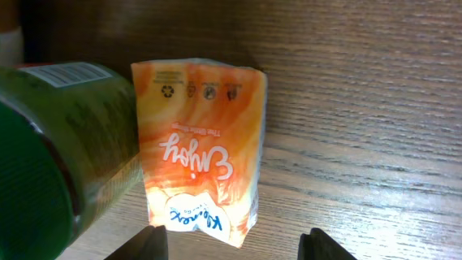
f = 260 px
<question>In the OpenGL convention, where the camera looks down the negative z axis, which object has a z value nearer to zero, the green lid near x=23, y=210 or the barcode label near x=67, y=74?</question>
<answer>The green lid</answer>
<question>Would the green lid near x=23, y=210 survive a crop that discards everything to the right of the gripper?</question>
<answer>Yes</answer>
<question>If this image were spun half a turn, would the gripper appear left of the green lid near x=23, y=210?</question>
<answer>Yes</answer>
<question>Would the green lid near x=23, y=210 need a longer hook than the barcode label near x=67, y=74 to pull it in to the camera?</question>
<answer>No</answer>
